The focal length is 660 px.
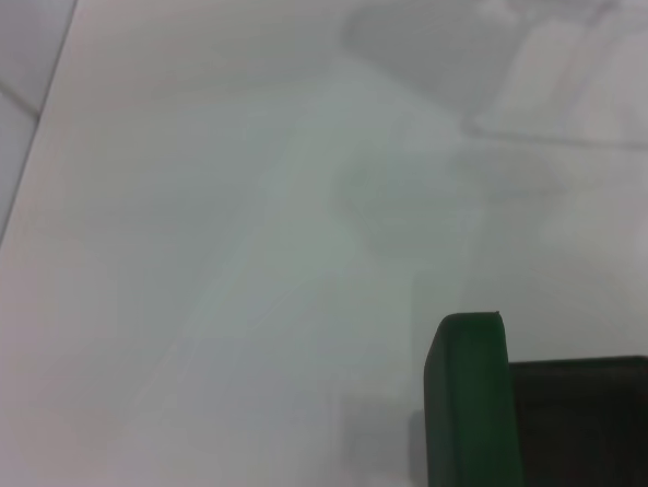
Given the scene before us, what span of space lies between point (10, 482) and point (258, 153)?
219 millimetres

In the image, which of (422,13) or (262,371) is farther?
(422,13)

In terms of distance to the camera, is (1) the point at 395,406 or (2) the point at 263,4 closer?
(1) the point at 395,406

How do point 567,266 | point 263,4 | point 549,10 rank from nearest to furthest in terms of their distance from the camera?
point 567,266, point 549,10, point 263,4

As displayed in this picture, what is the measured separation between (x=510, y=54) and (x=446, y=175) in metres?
0.074

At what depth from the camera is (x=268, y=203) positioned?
14.22 inches

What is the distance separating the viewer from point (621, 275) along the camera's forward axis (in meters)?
0.279

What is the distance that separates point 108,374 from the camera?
13.86 inches

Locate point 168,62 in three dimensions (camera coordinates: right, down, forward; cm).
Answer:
(-10.1, -11.8, 43.7)

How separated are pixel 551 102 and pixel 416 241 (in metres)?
0.093

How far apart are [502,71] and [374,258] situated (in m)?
0.116

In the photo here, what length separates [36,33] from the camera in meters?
0.453

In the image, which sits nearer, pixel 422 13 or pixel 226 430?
pixel 226 430

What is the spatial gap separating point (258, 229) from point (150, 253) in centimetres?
6.8

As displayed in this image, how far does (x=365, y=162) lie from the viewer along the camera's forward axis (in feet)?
1.146

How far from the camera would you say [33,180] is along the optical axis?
43.5 cm

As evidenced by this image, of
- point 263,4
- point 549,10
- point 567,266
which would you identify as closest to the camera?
point 567,266

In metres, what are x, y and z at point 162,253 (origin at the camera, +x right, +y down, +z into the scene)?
(-0.091, 0.006, 0.373)

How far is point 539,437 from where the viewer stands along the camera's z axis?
0.259 m

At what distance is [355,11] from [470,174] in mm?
136

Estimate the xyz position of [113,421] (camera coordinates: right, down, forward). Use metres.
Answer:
(-0.108, 0.091, 0.339)

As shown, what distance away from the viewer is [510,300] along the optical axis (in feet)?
0.955

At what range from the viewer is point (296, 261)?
1.114ft
